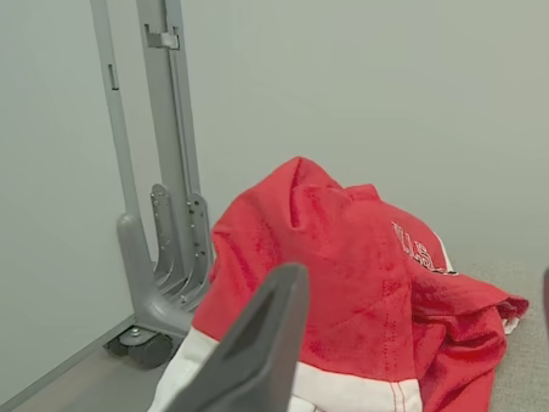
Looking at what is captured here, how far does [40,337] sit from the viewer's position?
850 millimetres

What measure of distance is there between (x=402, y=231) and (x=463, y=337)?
0.309ft

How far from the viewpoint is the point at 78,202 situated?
0.876 m

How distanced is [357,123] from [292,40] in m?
0.147

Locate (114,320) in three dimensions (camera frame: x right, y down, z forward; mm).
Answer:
(-237, 176, 967)

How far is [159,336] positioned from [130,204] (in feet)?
0.714

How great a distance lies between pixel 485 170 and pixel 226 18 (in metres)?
0.436

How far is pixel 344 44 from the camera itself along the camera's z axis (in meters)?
0.842

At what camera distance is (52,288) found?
0.857 m

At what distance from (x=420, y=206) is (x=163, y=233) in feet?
1.549

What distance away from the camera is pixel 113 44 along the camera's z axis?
90.3 centimetres

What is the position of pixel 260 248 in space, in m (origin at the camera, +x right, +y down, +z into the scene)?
(-0.006, 0.023, 0.332)

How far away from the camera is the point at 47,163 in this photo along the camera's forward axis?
827mm

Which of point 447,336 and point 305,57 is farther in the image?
point 305,57

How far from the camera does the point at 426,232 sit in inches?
18.66

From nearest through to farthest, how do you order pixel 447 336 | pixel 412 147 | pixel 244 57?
1. pixel 447 336
2. pixel 412 147
3. pixel 244 57

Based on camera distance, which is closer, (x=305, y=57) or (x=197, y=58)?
(x=305, y=57)

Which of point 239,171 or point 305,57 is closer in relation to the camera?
point 305,57

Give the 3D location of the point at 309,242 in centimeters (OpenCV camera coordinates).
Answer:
(1.9, 1.9, 32.1)

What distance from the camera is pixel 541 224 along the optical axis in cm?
77.9

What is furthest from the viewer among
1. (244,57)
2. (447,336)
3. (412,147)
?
(244,57)

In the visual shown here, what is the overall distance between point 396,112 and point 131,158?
0.417 metres

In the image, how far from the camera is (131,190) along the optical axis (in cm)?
95.9
